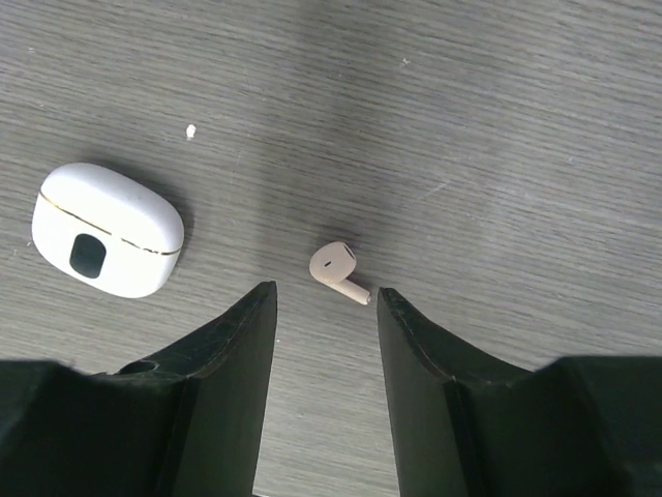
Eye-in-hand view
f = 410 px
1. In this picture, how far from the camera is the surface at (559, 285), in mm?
166
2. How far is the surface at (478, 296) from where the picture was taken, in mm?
170
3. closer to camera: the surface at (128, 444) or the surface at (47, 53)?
surface at (128, 444)
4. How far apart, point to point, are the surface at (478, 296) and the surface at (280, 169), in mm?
97
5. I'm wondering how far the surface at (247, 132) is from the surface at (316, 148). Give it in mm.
26
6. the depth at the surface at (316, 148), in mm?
151
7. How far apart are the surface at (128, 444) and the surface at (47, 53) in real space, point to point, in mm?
153
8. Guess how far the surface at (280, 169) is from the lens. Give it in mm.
155
